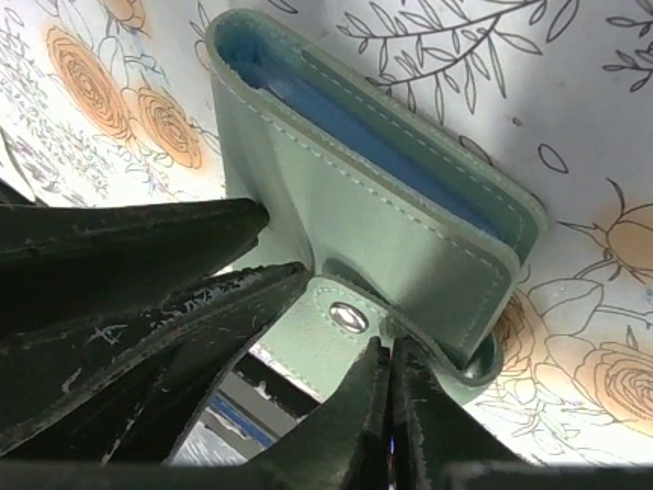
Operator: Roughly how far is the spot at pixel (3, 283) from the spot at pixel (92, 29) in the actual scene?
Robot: 9.4 centimeters
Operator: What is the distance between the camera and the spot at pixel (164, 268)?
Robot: 15.4 centimeters
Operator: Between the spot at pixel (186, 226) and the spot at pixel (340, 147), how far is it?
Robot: 4.1 centimeters
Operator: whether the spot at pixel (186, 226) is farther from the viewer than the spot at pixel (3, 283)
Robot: Yes
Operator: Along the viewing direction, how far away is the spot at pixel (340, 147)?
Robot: 12.8 centimeters
